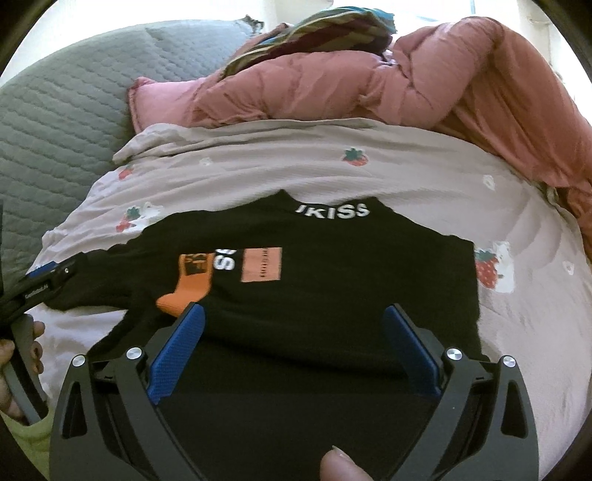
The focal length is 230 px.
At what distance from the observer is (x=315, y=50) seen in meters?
0.419

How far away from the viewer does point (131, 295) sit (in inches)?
8.32

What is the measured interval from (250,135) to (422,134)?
388 mm

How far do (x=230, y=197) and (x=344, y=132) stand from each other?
27.8 cm

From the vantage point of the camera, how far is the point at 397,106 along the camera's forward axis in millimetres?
376

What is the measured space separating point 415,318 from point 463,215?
205mm

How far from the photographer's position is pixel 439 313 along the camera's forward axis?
0.180m

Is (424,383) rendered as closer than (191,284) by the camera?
Yes

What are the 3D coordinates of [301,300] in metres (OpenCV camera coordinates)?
(0.007, 0.053, 0.205)

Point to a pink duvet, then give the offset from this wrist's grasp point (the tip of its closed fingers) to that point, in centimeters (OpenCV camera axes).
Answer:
(407, 74), offset (24.6, -40.3, 21.5)

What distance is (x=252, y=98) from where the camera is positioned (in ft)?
1.434

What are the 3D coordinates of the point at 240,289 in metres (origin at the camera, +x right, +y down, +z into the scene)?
(-0.054, 0.047, 0.223)

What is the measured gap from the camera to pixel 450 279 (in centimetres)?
20.2

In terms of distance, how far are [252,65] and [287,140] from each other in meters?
0.271

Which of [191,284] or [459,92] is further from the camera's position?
[459,92]

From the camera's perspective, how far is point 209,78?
594 millimetres

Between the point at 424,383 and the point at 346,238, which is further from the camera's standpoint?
the point at 346,238

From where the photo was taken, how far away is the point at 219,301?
20.9 cm
